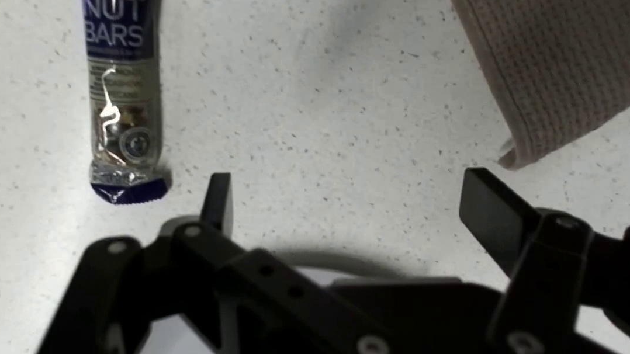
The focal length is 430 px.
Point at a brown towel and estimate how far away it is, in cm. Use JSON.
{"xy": [561, 20], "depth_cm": 22.3}
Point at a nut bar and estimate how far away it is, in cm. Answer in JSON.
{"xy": [120, 62], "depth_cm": 22.0}
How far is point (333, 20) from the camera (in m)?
0.231
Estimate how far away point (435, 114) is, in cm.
24.9
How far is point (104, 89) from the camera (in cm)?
22.6
